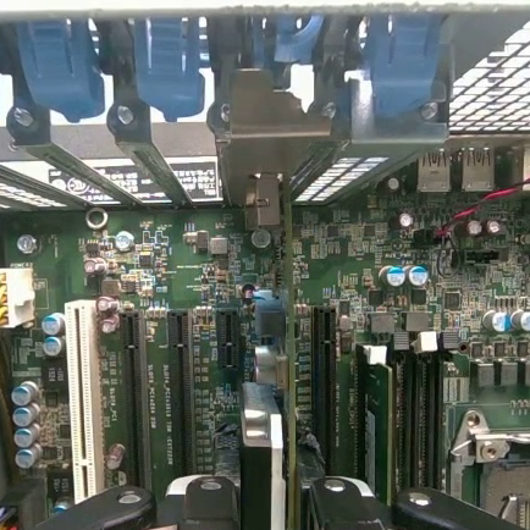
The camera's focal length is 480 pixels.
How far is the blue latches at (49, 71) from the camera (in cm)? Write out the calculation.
Physical size ≈ 1.2 cm
Edges: (25, 78), (95, 60)
Size in the image = sqrt((95 - 25)^2 + (78 - 60)^2) = 72 px
Depth = focal length * physical size / size in the image = 480 * 1.2 / 72 = 8.0 cm
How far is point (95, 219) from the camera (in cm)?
20.4
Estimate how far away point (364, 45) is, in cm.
8.8
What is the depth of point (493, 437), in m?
0.21
